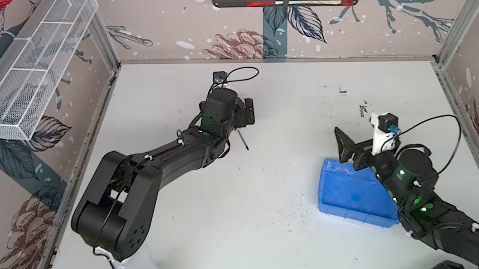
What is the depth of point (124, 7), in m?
1.118
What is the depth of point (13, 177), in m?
0.784
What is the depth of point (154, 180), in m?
0.482
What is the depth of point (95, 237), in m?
0.472
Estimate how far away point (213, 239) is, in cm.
84.9
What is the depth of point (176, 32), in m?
1.197
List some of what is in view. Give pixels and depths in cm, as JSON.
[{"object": "white wire mesh shelf", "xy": [13, 109], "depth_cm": 70.9}]
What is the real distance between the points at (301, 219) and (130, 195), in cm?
51.7
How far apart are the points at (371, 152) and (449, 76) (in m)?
0.714
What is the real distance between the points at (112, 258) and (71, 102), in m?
0.683
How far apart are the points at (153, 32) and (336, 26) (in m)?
0.633
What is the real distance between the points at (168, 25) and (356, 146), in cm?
75.7
